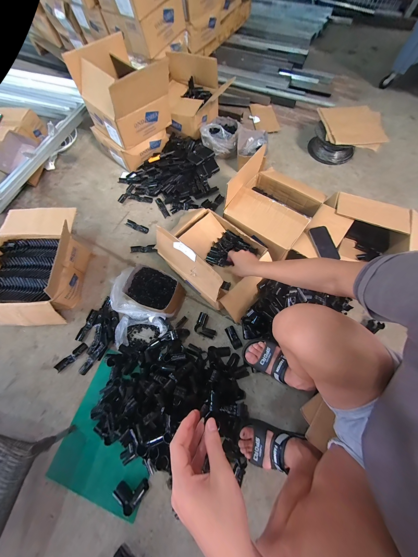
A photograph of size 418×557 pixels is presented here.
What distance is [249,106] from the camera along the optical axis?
48.92 inches

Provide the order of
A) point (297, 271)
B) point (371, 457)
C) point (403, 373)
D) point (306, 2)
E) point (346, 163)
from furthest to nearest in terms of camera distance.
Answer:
point (306, 2)
point (346, 163)
point (297, 271)
point (371, 457)
point (403, 373)

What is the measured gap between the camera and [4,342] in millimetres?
795

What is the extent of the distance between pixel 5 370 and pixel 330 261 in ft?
3.90

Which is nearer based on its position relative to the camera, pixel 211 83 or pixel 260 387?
pixel 260 387

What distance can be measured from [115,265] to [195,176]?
0.59 metres

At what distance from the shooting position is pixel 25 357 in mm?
783

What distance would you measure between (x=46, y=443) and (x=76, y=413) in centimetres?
14.9

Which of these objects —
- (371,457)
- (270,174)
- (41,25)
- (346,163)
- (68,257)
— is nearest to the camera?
(371,457)

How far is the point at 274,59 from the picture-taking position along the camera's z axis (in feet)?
4.44

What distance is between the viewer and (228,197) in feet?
2.60

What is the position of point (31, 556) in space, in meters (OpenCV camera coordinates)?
(-0.499, 0.781, 0.554)

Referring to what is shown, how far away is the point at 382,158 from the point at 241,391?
1.33m

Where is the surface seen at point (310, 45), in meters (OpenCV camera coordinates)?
(0.792, -1.819, 1.539)

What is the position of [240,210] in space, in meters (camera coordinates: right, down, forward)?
(0.125, -0.275, 0.795)

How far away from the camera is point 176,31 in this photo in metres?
1.02

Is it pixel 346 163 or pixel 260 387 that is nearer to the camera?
pixel 260 387

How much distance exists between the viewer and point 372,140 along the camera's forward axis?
3.127 ft

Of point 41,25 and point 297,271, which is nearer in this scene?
point 297,271

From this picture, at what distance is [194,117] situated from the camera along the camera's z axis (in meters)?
1.06

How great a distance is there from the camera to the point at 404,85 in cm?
124.0

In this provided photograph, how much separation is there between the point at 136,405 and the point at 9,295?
660 millimetres

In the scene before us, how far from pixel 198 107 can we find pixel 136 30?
39.4cm
